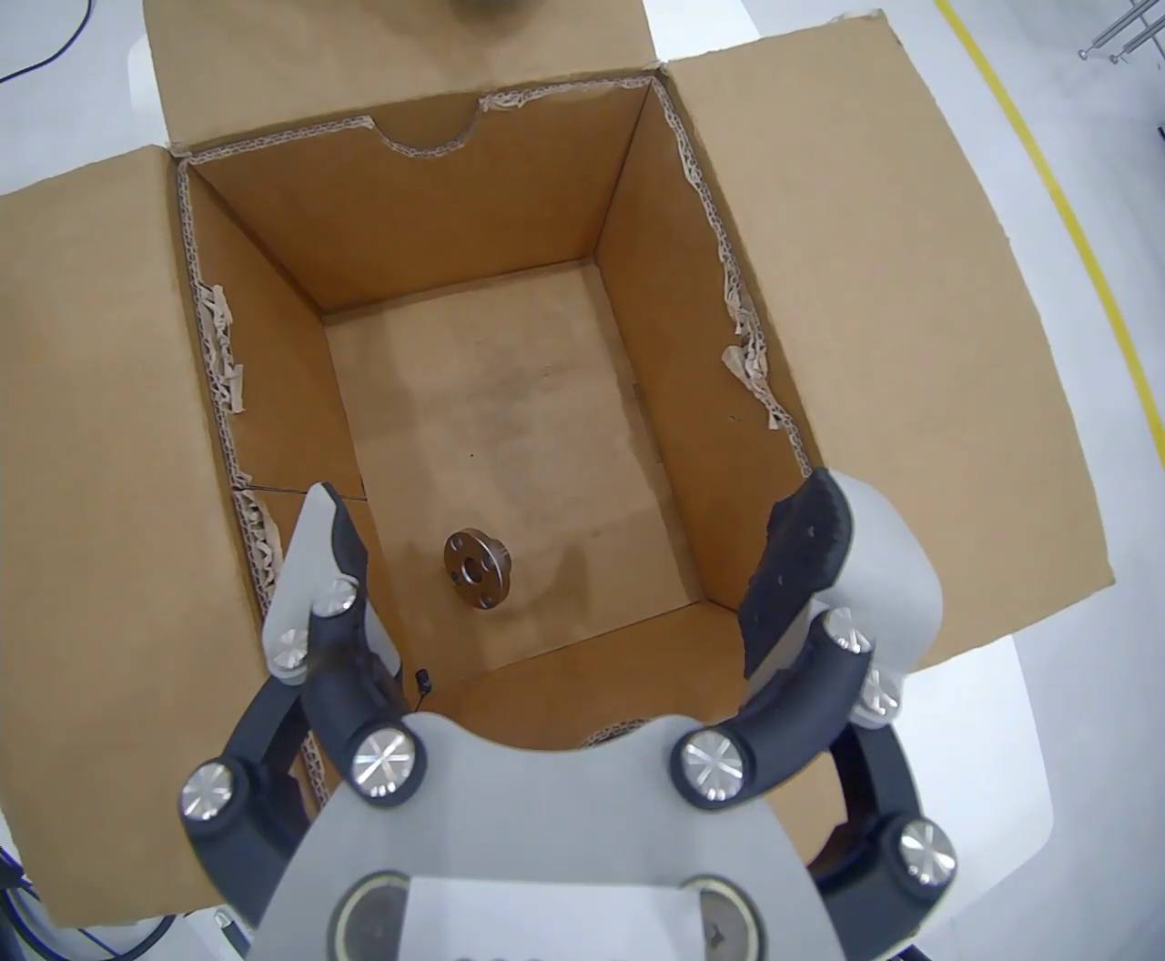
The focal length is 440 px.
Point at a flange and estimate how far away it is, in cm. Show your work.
Pixel: (475, 570)
Endpoints: (463, 529), (497, 606)
Span in the image = √((497 − 463)² + (606 − 529)²) = 84 px
Actual span ≈ 5.7 cm
Depth = focal length × actual span / span in the image = 440 × 5.7 / 84 = 29.9 cm
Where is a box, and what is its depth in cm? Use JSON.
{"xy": [89, 364], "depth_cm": 15.5}
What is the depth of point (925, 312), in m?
0.185
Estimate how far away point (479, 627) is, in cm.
31.4
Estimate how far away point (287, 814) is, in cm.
6.9
